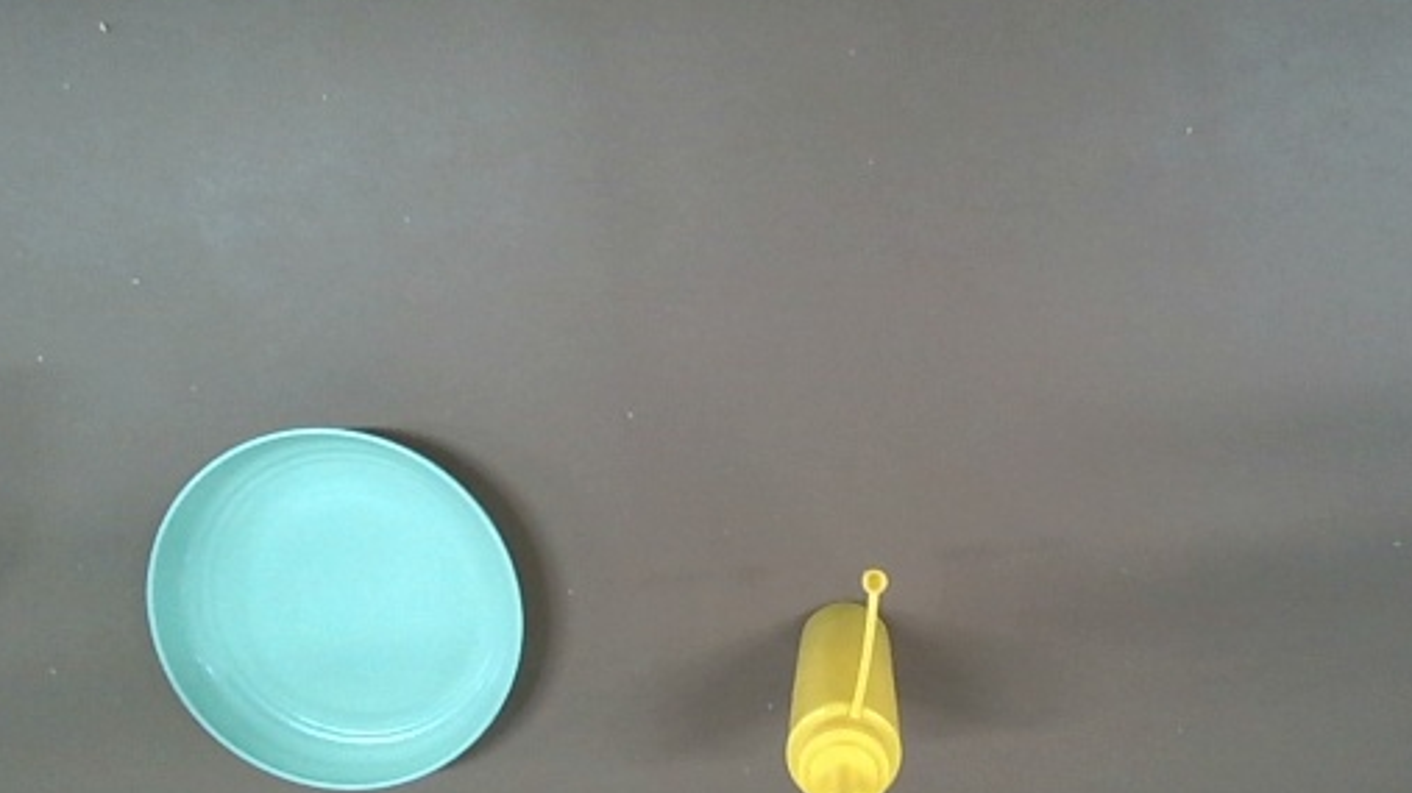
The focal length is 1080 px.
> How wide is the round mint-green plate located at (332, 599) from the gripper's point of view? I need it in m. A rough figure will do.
I'd say 0.20 meters.
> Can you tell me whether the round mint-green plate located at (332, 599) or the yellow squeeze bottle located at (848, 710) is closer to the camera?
Should be the yellow squeeze bottle.
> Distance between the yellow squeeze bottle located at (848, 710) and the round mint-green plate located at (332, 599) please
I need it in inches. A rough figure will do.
12 inches or so.
